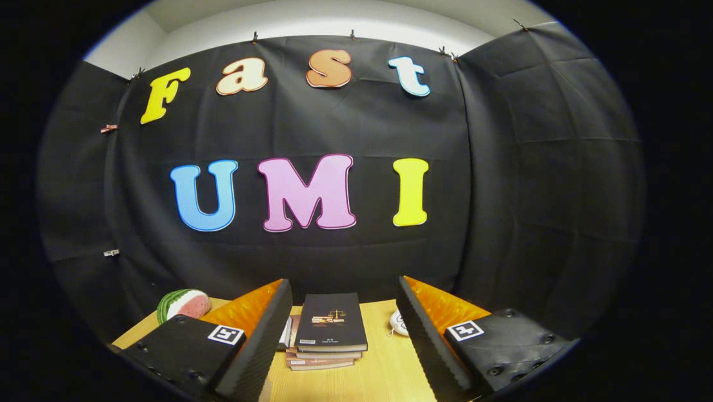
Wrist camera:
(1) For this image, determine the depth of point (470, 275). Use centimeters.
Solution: 97 cm
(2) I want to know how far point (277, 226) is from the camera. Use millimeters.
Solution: 787 mm
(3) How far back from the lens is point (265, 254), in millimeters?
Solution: 785 mm
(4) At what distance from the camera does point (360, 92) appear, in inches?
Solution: 31 in
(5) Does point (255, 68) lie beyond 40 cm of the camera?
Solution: yes
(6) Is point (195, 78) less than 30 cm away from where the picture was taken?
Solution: no
